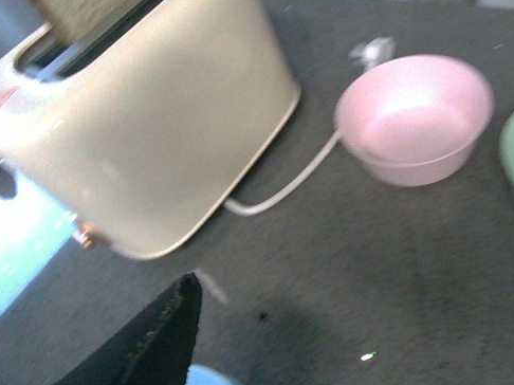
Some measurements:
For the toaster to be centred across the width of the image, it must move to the right.
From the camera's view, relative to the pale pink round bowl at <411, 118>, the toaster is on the left.
